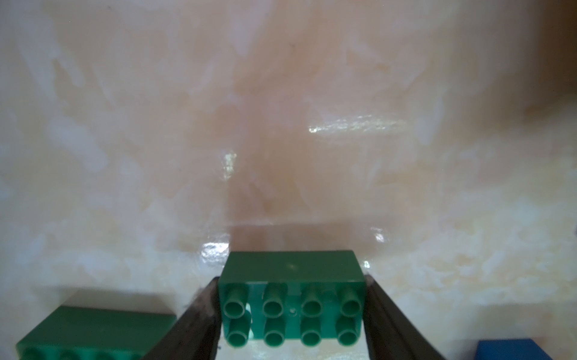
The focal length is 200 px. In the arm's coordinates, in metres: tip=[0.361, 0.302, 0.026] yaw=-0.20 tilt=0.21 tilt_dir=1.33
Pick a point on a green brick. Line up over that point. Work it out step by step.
Green brick: pixel (292, 274)
Where the gripper would land: (289, 290)
Offset right in the picture ≈ 0.002 m
Offset up in the picture ≈ 0.012 m
Picture right, in the arm's axes = (cos(yaw), sin(yaw)) = (cos(-0.20), sin(-0.20)) = (0.980, -0.199)
Picture up, in the arm's axes = (-sin(yaw), cos(yaw)) = (0.199, 0.980)
Move = offset right × picture right + offset up × picture up = 0.002 × (0.980, -0.199) + 0.012 × (0.199, 0.980) = (0.004, 0.011) m
New position = tip + move = (0.361, 0.302) + (0.004, 0.011) = (0.365, 0.313) m
Length of the move = √(0.004² + 0.011²) = 0.012 m
Lined up to begin with (within 0.02 m)? 0.012 < 0.02, so yes
